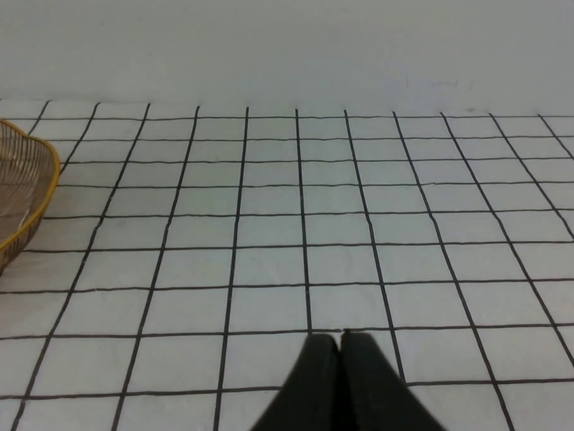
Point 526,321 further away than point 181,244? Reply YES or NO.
NO.
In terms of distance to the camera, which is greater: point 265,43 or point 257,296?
point 265,43
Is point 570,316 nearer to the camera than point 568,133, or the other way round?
point 570,316
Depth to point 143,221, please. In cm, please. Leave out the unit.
43.5
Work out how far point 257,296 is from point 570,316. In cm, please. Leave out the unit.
19.9
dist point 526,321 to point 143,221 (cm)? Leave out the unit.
27.6
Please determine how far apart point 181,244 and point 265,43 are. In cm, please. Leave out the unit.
23.2
